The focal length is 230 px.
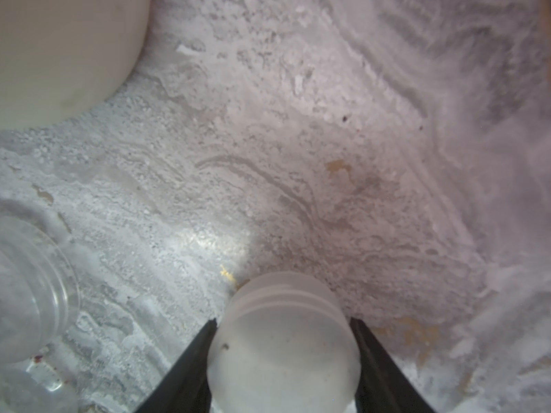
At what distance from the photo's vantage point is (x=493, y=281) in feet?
0.28

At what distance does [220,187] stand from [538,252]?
11.7 centimetres

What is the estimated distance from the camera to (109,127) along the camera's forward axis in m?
0.10

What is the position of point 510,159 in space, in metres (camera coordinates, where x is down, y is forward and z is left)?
(-0.014, 0.073, -0.077)

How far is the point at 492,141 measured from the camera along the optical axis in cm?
7.3

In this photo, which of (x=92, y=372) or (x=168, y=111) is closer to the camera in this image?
(x=168, y=111)

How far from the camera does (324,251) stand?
9.3cm

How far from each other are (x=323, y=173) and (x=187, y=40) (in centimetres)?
6.5

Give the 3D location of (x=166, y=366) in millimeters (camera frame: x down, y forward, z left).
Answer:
(78, 124, 57)

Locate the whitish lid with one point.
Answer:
[283,351]

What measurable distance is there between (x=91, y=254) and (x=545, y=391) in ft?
0.67

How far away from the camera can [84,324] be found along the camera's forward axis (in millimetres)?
126

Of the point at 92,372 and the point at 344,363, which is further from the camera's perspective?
the point at 92,372

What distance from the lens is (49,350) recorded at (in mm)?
136

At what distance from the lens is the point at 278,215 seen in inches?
3.62

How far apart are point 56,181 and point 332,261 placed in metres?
0.13

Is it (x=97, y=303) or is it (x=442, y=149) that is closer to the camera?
(x=442, y=149)

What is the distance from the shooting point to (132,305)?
11.7cm
